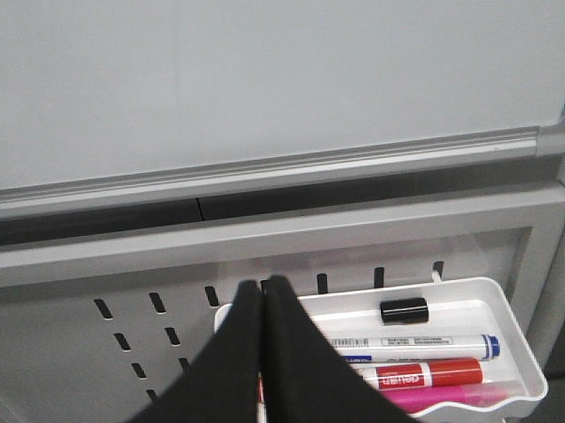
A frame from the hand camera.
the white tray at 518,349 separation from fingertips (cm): 23.6
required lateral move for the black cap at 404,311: right
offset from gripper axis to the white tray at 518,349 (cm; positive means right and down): [15.5, 12.2]
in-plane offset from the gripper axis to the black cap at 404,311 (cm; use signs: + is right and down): [9.7, 12.2]
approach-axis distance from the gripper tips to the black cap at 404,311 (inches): 6.7
